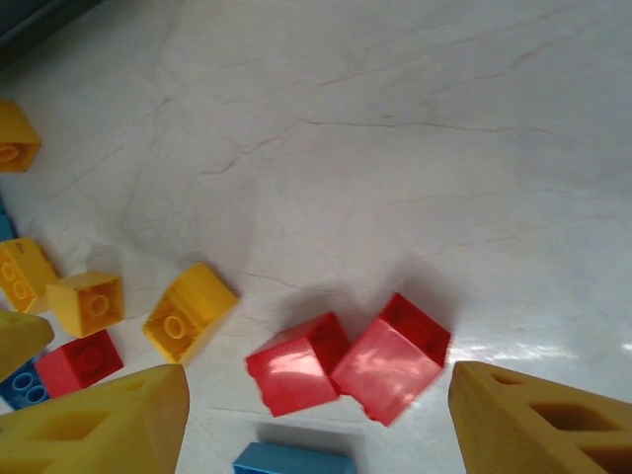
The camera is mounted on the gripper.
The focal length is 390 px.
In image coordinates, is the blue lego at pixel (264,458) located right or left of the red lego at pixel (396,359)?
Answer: left
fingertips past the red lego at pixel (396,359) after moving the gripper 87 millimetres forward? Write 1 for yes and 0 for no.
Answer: 1
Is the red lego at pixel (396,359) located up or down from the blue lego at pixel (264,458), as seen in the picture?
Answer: up
